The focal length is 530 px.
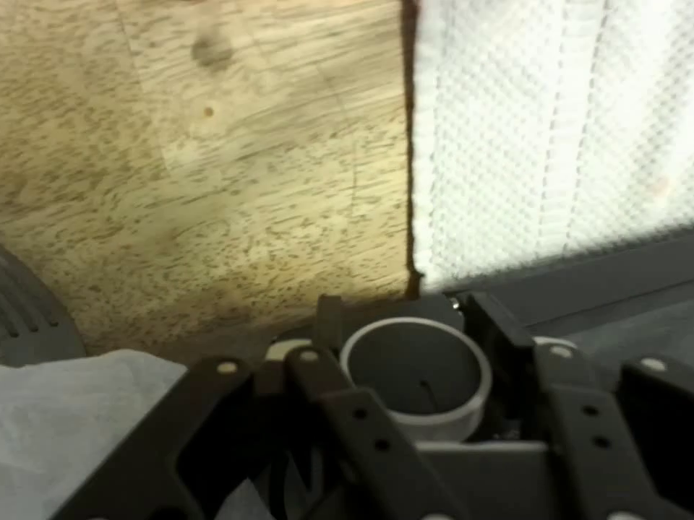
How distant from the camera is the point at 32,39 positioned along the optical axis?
0.152 metres

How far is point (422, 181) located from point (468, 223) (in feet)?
0.098

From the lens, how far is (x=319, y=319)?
14.7 cm

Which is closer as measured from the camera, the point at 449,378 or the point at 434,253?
the point at 449,378

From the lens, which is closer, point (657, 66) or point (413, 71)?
point (413, 71)

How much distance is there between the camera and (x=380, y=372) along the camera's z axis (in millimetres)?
155

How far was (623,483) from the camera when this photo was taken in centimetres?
7.9

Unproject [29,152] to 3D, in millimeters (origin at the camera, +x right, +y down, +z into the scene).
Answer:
(-102, -35, 164)

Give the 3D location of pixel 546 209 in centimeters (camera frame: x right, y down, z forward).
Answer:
(8.6, -2.2, 23.7)

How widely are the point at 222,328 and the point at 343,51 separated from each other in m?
0.115

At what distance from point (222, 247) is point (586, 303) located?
0.147 metres

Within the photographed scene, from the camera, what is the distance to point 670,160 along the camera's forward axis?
246mm

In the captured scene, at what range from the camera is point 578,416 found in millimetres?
98

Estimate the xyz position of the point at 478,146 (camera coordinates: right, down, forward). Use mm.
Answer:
(51, -45, 213)

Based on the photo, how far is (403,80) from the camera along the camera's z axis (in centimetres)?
19.5

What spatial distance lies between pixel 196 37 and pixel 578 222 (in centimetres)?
17.8

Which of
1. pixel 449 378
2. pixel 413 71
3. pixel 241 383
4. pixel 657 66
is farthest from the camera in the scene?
pixel 657 66

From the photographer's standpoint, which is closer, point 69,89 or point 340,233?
point 69,89

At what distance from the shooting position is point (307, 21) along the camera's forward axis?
176 millimetres

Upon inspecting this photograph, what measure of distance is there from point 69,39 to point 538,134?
0.571ft

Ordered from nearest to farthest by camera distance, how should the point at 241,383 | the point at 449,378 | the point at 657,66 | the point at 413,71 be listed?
the point at 241,383
the point at 449,378
the point at 413,71
the point at 657,66

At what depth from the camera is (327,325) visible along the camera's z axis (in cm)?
14.2

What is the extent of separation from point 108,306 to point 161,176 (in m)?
0.054
